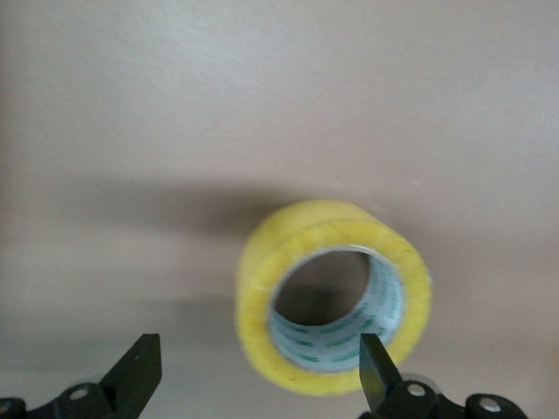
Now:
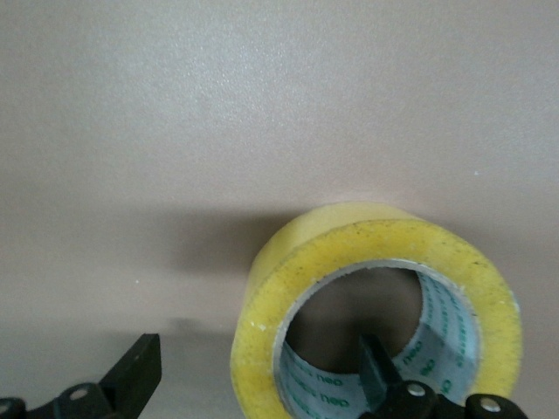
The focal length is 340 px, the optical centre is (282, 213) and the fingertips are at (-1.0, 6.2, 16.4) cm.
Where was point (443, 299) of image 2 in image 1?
[383, 273]
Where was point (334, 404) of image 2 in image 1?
[303, 345]
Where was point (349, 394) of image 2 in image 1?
[313, 338]
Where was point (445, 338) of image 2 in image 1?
[381, 299]
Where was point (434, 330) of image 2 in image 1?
[375, 294]
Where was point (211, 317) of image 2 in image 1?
[214, 275]
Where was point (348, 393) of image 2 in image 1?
[312, 338]
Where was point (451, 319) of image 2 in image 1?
[387, 287]
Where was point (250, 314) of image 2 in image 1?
[253, 279]
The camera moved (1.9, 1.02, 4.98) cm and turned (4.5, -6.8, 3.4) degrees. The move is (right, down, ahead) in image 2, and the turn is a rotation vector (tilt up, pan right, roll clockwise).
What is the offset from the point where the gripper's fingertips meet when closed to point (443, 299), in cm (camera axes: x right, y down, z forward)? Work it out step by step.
In image 1: (383, 273)
Lens distortion: small
Without the rotation = (383, 273) rotated by (-4.5, 6.8, -3.4) degrees = (435, 297)
Parallax in x = 435 - 443 = -8 px, too small to triangulate
Depth by eye ~ 14.9 cm
Right of the camera = (x - centre x) * depth / focal length = (443 - 282) * 14.9 / 340 = 7.1 cm
Down from the camera = (y - centre y) * depth / focal length = (299 - 213) * 14.9 / 340 = 3.8 cm
Offset = (right, down, depth) - fingertips = (7.1, 3.8, 14.9) - (-1.0, 6.2, 16.4) = (8.1, -2.4, -1.5) cm
Between the fingers? no
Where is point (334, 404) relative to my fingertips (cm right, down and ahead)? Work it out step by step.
In image 1: (303, 345)
Lens distortion: small
Without the rotation = (303, 345) rotated by (-4.5, 6.8, -3.4) degrees = (355, 376)
Parallax in y = 376 - 404 = -28 px
Pixels from centre = 376 - 213 = 163 px
Depth = (focal length * move down - pixels from centre * move ahead) / parallax = (340 * 1.02 - 163 * 4.98) / (-28) = (346.8 - 811.74) / (-28) = -464.94 / (-28) = 16.6 cm
Right of the camera ~ 2.6 cm
Down from the camera ~ 9.5 cm
Offset = (right, down, depth) - fingertips = (2.6, 9.5, 16.6) - (-1.0, 6.2, 16.4) = (3.6, 3.3, 0.2) cm
Between the fingers? no
